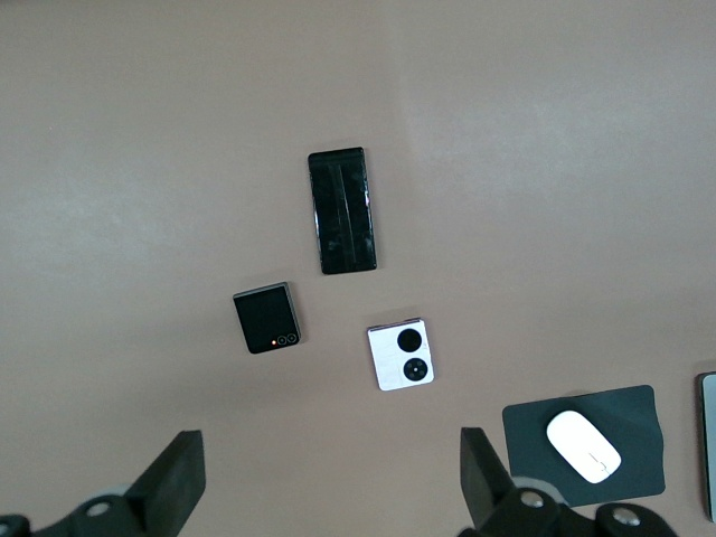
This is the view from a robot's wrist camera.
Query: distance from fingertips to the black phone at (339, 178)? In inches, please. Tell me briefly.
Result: The gap is 16.9 inches.
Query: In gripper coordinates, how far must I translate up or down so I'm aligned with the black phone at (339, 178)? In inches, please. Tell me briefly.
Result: The gripper should go 5.8 inches up.
